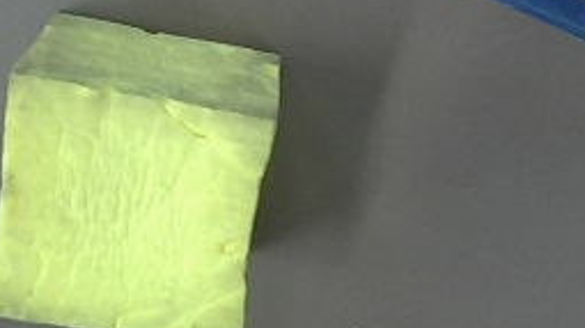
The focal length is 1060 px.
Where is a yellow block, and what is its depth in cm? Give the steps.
Position in the image: (136, 143)
Edges: (4, 162), (255, 203)
Apparent span = √((255 − 4)² + (203 − 162)²) = 254 px
Actual span ≈ 5.6 cm
Distance = focal length × actual span / apparent span = 1060 × 5.6 / 254 = 23.4 cm
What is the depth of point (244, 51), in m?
0.28
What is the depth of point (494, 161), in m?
0.29
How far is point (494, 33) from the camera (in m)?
0.28
